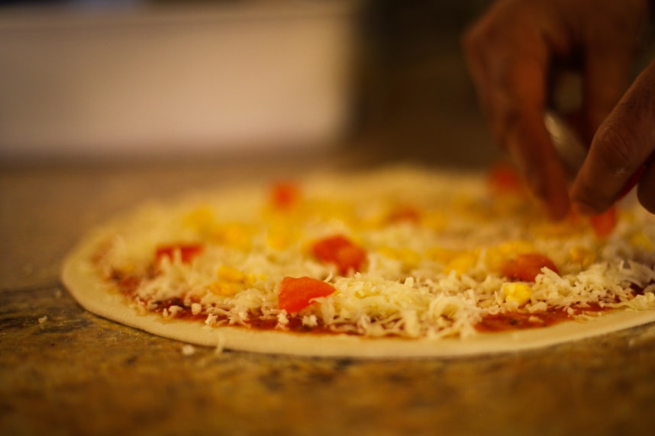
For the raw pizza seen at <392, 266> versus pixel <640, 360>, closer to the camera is pixel <640, 360>.
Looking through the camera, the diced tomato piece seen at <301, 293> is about 346mm away.
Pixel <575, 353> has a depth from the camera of 320mm.
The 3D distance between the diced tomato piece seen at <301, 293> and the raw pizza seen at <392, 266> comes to 49mm.
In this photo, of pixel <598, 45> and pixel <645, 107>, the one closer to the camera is pixel <645, 107>.
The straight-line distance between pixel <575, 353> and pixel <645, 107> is 91mm.
